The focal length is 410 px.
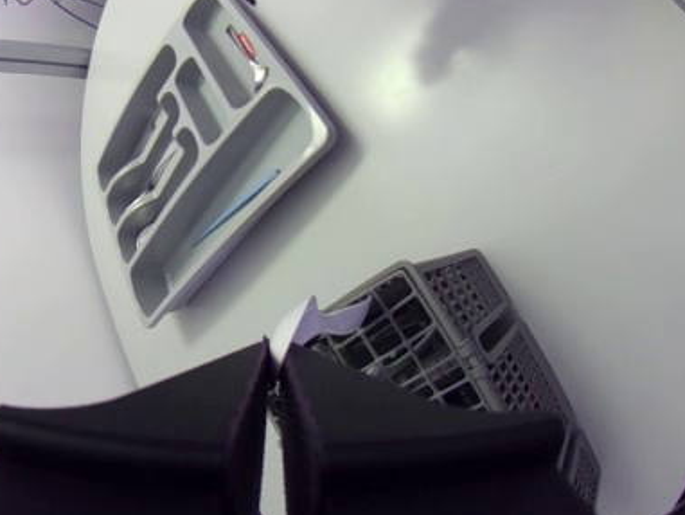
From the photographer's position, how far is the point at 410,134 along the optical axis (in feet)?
1.017

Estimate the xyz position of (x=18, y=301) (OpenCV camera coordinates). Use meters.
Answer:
(-0.591, 0.090, 0.578)

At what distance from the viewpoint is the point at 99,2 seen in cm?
105.6

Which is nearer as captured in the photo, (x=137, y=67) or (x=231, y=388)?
(x=231, y=388)

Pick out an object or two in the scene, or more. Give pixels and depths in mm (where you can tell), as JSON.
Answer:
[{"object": "thin white utensil", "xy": [293, 330]}, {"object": "basket", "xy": [470, 335], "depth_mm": 188}]

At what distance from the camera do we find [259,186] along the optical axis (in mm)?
405

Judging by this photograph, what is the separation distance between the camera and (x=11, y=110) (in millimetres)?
736

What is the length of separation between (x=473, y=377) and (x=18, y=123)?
3.598 ft

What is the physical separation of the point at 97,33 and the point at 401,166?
76.8 cm

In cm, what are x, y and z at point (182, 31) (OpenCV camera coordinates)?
(-18.2, -27.2, 40.7)

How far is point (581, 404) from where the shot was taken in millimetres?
248

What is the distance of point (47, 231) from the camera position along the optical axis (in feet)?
2.256

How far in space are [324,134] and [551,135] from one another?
0.578 ft

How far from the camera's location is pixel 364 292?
0.681 ft

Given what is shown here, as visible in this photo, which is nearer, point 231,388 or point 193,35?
point 231,388

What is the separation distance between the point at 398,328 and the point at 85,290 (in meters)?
0.730

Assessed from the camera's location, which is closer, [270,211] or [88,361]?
[270,211]

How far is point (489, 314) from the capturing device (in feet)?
0.736
